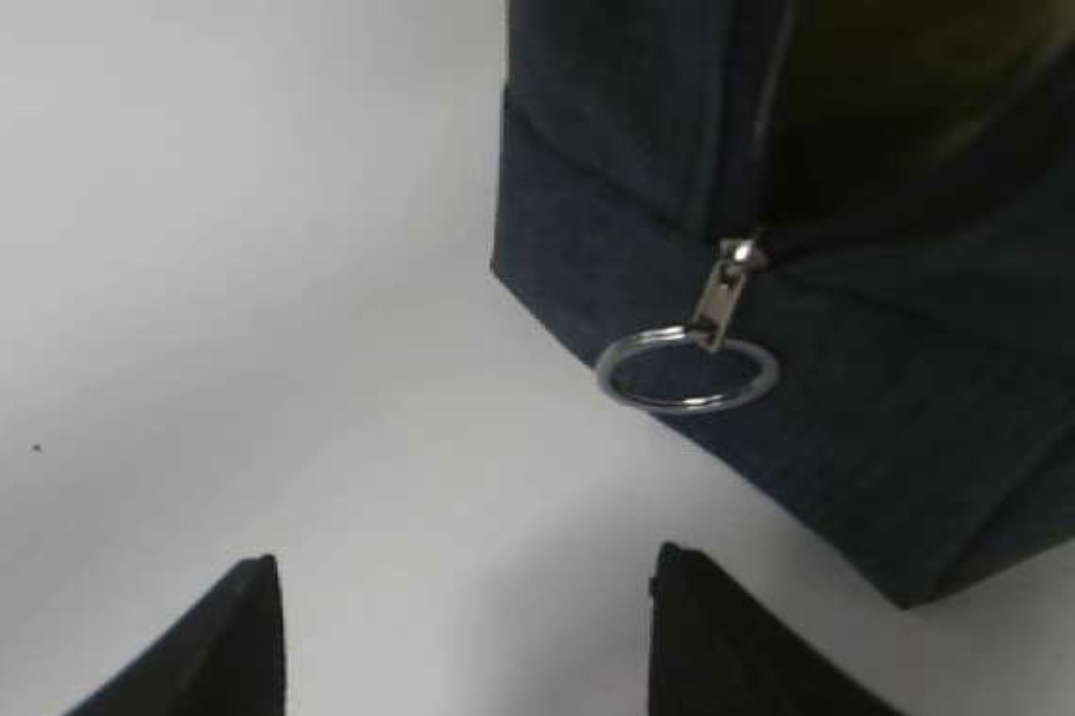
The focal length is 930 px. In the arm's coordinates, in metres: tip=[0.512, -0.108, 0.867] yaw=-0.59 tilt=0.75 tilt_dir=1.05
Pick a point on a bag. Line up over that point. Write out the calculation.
Bag: at (884, 321)
Going straight down, the gripper lands at: (484, 665)
Error right in the image ~ 0.061 m
Error up in the image ~ 0.042 m
Image right, in the arm's axes = (cos(yaw), sin(yaw)) = (cos(-0.59), sin(-0.59)) = (0.831, -0.556)
Image up, in the arm's axes = (-sin(yaw), cos(yaw)) = (0.556, 0.831)
Move = error right * image right + error up * image up = 0.061 * (0.831, -0.556) + 0.042 * (0.556, 0.831) = (0.074, 0.001) m
Goal = tip + move = (0.512, -0.108) + (0.074, 0.001) = (0.586, -0.107) m
Distance to move = sqrt(0.074**2 + 0.001**2) = 0.074 m
Lined up already (within 0.02 m)? 0.074 >= 0.02, so no
